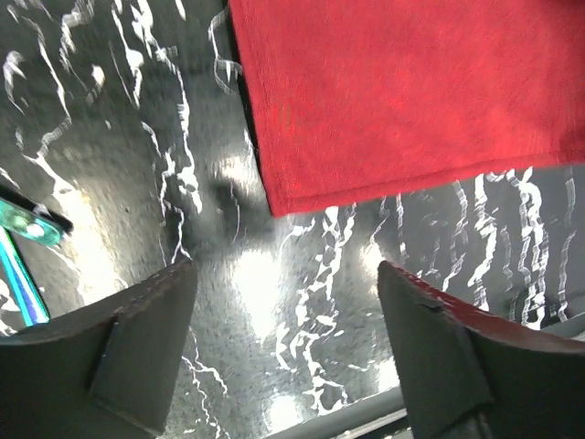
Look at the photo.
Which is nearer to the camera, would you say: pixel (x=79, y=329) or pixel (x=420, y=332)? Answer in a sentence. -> That's pixel (x=79, y=329).
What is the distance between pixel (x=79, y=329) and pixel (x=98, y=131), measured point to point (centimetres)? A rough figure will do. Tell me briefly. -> roughly 16 cm
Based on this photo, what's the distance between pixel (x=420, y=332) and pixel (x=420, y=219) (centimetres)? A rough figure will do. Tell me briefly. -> Roughly 18 cm in a straight line.
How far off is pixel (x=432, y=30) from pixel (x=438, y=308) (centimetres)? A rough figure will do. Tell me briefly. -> About 23 cm.
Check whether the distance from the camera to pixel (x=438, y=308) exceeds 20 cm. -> no
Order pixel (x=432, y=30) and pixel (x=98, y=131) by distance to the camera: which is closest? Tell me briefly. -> Pixel (x=98, y=131).
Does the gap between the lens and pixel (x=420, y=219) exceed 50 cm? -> no
